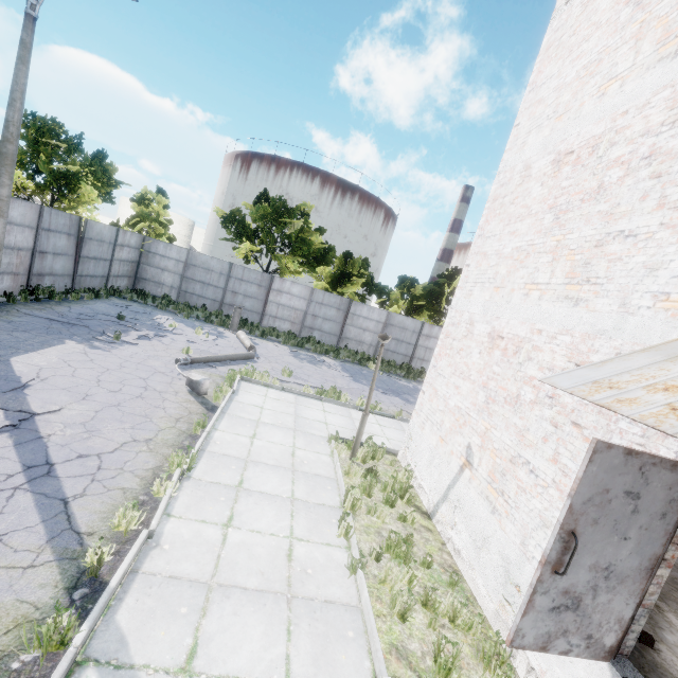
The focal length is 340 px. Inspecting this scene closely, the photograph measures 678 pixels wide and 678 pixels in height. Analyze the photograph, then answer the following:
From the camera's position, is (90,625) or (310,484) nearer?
(90,625)

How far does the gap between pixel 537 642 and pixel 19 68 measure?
16.0 metres

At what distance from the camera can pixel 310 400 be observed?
12023 millimetres

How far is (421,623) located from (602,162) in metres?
7.31

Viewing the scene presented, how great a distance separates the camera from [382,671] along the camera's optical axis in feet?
12.2

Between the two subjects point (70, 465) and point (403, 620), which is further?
point (70, 465)

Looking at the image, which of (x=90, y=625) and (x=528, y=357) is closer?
(x=90, y=625)

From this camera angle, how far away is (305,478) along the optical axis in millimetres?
7168

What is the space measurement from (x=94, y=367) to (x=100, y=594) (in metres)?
7.27

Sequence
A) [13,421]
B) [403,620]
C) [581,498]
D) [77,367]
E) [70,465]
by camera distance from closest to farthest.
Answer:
1. [581,498]
2. [403,620]
3. [70,465]
4. [13,421]
5. [77,367]

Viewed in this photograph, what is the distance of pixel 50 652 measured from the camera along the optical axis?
312cm

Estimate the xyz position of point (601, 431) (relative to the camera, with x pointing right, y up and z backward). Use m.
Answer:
(3.21, -1.13, -4.14)

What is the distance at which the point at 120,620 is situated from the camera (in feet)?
11.6

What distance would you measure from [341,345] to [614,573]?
22.2 meters

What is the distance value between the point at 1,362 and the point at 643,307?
1234 centimetres

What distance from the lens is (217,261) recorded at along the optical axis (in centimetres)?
2308

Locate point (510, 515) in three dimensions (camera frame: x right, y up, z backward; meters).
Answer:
(2.59, -2.67, -5.14)

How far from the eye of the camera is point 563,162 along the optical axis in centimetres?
622

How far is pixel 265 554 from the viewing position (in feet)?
16.2

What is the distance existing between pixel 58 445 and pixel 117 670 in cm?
408

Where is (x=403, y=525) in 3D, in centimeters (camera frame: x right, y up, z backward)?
(124, -363, -658)

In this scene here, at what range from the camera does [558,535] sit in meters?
3.06

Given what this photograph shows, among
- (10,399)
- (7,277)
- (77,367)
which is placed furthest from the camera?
(7,277)
